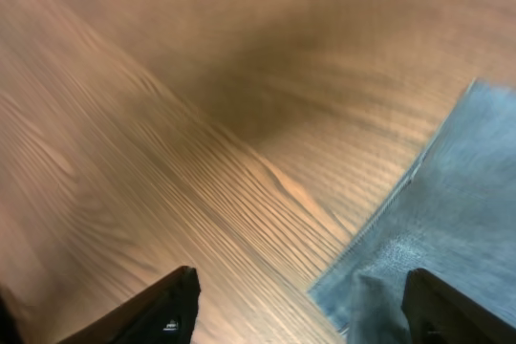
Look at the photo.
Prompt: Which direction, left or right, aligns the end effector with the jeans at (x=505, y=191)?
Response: right

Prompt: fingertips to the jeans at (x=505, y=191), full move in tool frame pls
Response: 14.5 cm to the right, 3.4 cm down, 12.3 cm forward

